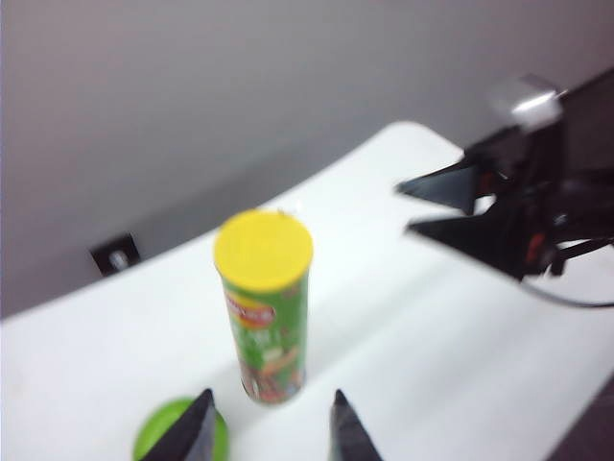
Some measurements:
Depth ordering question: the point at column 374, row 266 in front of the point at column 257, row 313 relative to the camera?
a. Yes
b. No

b

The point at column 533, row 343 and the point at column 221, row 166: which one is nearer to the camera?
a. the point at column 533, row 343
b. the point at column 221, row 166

a

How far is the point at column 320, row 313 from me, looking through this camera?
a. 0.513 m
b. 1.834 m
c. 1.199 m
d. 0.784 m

a

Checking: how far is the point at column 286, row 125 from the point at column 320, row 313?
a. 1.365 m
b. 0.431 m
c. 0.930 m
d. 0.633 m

d

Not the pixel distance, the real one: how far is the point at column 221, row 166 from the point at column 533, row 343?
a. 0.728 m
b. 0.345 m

a

